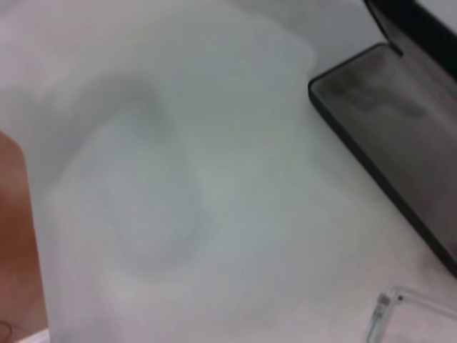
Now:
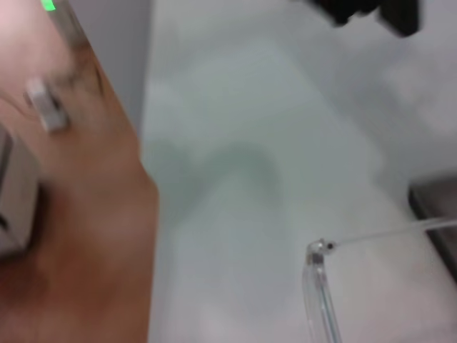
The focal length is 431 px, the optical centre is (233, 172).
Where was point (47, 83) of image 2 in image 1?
out of view
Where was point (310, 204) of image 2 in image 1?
[208, 131]
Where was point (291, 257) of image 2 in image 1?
[199, 198]
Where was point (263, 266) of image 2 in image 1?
[170, 217]
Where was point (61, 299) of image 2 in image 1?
out of view
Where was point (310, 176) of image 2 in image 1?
[202, 96]
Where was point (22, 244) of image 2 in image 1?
out of view
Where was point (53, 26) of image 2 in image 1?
out of view
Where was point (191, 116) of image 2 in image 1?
[43, 51]
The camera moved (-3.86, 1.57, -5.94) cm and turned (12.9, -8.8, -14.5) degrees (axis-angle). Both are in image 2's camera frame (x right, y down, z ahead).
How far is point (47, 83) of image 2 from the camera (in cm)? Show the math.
In image 1: out of view, so can't triangulate
Depth ~ 177.3 cm
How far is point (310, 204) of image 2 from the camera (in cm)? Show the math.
In image 1: (208, 131)
Lens distortion: small
Without the rotation = (208, 131) rotated by (-12.9, 8.8, 14.5) degrees = (273, 231)
Parallax in x = 273 - 310 = -37 px
Pixels from centre = 273 - 233 = 40 px
Depth = (focal length * move right - pixels from centre * move ahead) / parallax = (431 * (-3.86) - 40 * (-5.94)) / (-37) = (-1663.66 - (-237.6)) / (-37) = -1426.06 / (-37) = 38.5 cm
